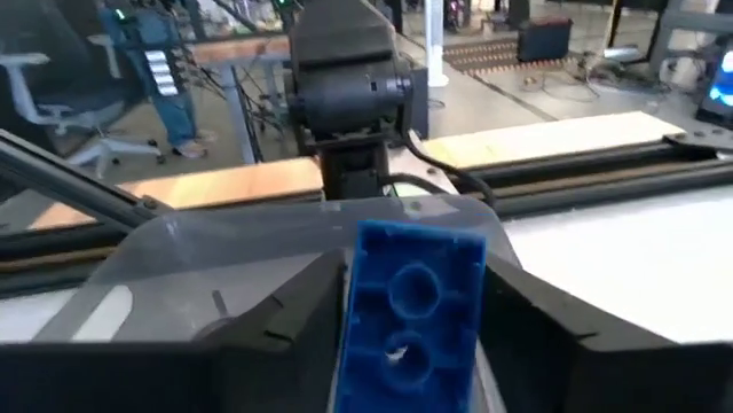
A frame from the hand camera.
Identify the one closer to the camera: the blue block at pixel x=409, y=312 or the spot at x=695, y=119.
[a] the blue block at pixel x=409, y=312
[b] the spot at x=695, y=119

a

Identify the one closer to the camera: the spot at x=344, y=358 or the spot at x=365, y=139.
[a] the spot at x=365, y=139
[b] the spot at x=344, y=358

b

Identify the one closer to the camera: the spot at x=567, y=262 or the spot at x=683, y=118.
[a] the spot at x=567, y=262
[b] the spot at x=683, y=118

a

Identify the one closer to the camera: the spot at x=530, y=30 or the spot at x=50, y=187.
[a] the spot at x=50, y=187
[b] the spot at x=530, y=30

a

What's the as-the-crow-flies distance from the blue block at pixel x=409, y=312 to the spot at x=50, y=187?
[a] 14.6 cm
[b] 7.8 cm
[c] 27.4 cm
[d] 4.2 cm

c

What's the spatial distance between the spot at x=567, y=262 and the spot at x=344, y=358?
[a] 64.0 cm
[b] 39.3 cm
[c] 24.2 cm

c

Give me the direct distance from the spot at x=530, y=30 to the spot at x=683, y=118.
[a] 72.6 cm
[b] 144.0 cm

b

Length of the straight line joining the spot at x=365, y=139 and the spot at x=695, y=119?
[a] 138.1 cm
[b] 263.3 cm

b

